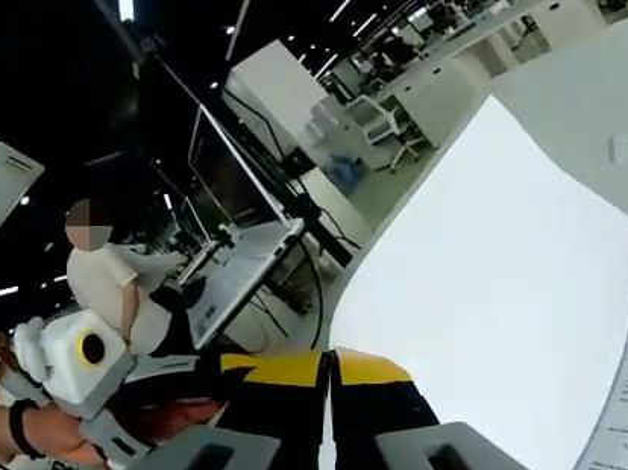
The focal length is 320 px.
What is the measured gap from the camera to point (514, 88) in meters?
0.622

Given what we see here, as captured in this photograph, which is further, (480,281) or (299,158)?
(299,158)

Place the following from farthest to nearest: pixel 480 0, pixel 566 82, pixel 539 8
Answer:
1. pixel 480 0
2. pixel 539 8
3. pixel 566 82

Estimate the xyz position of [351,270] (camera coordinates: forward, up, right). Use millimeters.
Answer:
(571, -64, 67)

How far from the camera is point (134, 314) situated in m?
1.409

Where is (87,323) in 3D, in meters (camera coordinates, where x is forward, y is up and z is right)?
(0.176, -0.065, -0.158)

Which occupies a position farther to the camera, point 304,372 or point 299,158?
point 299,158

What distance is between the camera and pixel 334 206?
6.451 feet

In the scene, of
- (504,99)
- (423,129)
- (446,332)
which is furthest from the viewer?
(423,129)

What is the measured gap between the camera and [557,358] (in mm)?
169

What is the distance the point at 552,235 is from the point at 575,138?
0.190 metres

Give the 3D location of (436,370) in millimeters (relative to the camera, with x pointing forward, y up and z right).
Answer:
(259, -126, 110)

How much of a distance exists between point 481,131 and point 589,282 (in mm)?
507

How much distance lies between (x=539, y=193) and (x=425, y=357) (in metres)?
0.240

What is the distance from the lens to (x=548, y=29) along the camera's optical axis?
130.1 centimetres

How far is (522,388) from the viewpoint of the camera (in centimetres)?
17.6

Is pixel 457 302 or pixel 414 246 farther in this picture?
pixel 414 246

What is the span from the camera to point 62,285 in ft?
14.175

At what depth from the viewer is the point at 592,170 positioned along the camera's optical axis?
0.260m

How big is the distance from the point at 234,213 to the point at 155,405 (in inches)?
20.84

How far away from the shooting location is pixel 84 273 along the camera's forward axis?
1341 millimetres

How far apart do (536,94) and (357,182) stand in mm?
3480

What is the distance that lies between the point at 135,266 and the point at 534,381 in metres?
1.698
